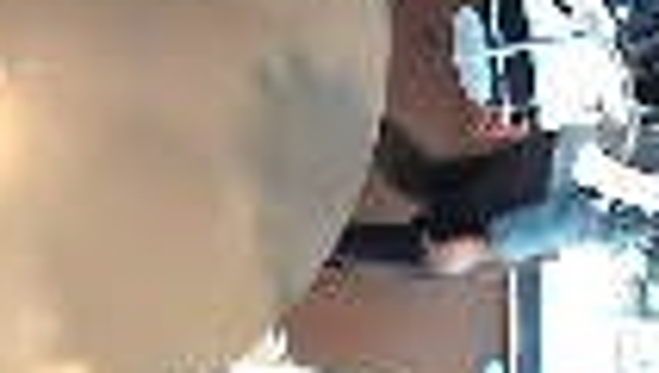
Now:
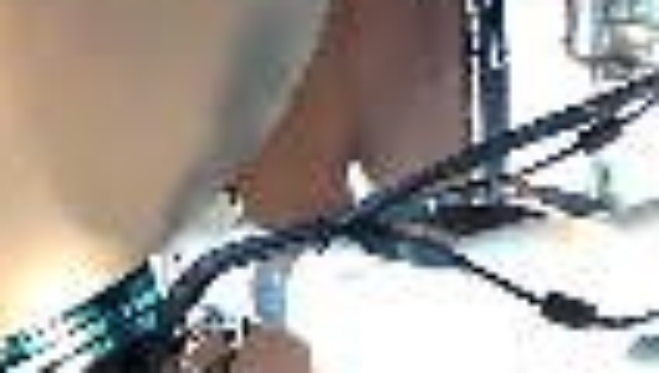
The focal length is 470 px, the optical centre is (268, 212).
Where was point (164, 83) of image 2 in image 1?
[218, 235]
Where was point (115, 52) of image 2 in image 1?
[175, 207]
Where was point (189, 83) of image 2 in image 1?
[240, 235]
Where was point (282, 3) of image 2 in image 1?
[327, 157]
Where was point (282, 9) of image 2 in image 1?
[327, 163]
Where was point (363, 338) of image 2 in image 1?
out of view
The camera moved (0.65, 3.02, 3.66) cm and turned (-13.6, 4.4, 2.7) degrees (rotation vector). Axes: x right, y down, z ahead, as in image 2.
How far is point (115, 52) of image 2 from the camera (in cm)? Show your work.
In image 1: (175, 207)
Lens distortion: too large to triangulate
Depth ≈ 33.5 cm
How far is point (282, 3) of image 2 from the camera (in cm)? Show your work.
In image 1: (327, 157)
Lens distortion: too large to triangulate
Depth ≈ 45.7 cm
